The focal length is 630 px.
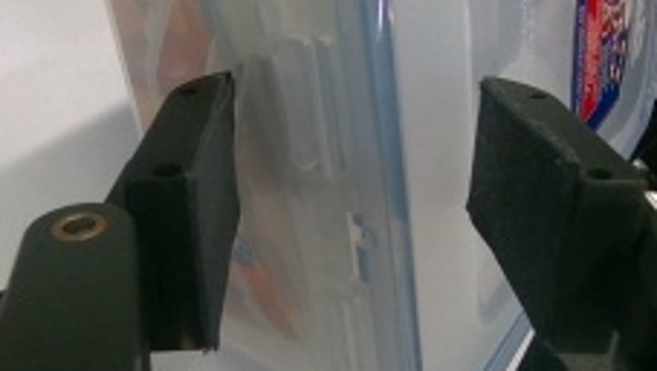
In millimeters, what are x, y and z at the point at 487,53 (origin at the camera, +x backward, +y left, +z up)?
(-143, -36, 30)

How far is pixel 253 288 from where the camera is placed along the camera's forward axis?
14.8 centimetres

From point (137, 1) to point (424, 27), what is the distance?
2.53 inches

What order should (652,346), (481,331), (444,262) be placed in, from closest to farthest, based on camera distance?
(652,346)
(444,262)
(481,331)

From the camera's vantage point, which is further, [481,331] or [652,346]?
[481,331]

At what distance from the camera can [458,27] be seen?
126mm

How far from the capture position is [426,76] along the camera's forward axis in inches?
4.56

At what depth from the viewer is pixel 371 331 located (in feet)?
0.394

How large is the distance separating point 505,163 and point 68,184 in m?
0.112

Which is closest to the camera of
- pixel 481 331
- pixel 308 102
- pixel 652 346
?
pixel 652 346

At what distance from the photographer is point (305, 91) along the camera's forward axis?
0.343 ft

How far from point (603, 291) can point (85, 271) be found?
64mm

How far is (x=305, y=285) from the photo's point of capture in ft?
0.431

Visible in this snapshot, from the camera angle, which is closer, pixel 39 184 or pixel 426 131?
pixel 426 131

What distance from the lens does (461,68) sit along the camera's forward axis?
0.132 metres

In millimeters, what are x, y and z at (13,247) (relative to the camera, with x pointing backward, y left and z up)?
(-146, 74, -15)

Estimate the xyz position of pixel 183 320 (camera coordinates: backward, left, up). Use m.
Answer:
(-0.086, 0.020, -0.018)

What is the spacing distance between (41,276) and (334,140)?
53 mm

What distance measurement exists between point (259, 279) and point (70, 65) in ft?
0.276

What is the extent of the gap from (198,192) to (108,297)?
0.073 ft

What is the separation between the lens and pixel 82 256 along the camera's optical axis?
6.9 cm

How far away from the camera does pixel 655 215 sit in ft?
0.252
